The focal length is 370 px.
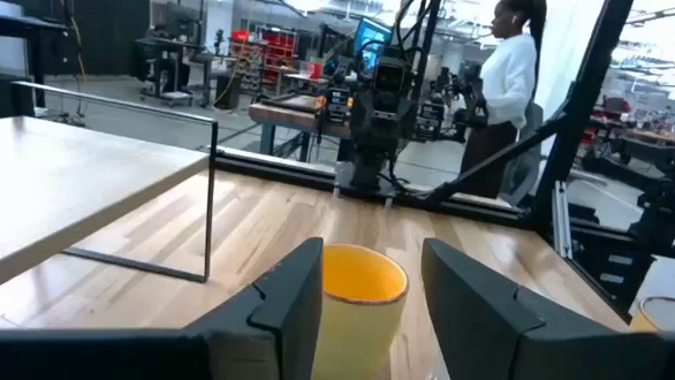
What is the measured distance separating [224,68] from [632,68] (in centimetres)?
436.2

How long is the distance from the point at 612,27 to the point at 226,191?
0.744 meters

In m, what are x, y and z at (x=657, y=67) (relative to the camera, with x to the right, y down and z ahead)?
(3.217, -1.234, 3.658)

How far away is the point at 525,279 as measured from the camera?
561mm

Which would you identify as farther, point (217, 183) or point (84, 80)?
point (84, 80)

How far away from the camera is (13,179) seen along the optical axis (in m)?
0.249

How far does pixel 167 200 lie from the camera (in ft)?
1.958

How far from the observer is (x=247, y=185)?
2.411ft

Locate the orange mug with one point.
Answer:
(359, 298)

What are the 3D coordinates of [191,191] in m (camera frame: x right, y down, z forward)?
(-0.252, 0.003, 0.650)

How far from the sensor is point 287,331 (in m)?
0.062

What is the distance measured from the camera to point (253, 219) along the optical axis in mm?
597

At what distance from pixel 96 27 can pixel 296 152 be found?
3.135 meters

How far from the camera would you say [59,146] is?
1.039ft

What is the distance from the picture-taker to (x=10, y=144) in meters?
0.300

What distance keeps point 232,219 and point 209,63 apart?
406.3cm

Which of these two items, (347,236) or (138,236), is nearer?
(138,236)

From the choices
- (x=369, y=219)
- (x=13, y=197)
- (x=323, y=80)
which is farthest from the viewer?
(x=323, y=80)
